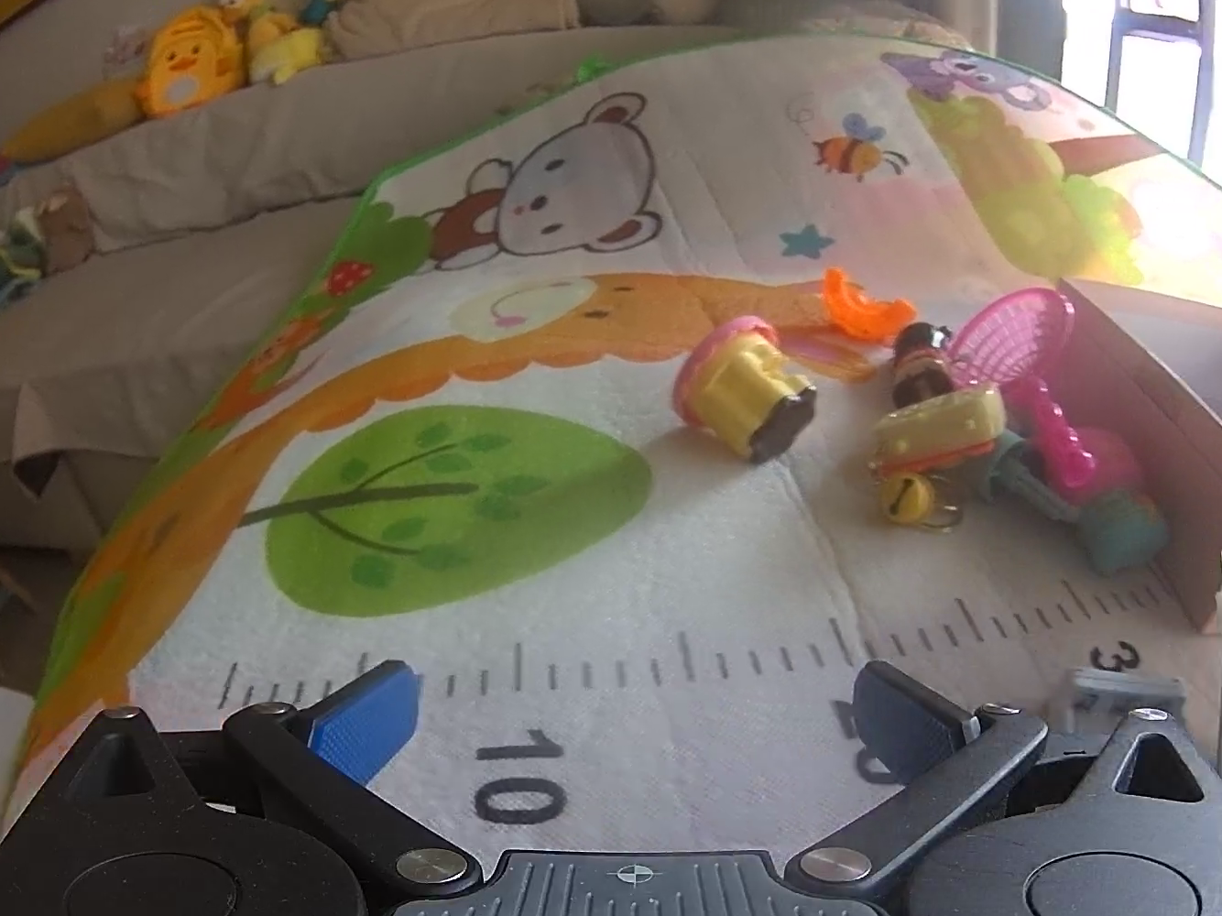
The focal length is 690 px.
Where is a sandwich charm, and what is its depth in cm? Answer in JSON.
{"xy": [936, 433], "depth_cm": 24.9}
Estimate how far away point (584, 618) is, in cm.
22.1
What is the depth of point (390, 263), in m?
0.671
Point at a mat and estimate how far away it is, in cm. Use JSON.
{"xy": [540, 538], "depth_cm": 25.4}
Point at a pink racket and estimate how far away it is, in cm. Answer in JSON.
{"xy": [1019, 336], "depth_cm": 29.6}
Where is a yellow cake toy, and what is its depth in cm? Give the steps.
Position in the image: (745, 390)
Edge pixels: (696, 346), (798, 434)
Span in pixels = sqrt((798 - 696)**2 + (434 - 346)**2) = 135 px
Real span ~ 5.7 cm
Depth = focal length * real span / span in pixels = 690 * 5.7 / 135 = 29.1 cm
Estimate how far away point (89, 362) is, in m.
0.703
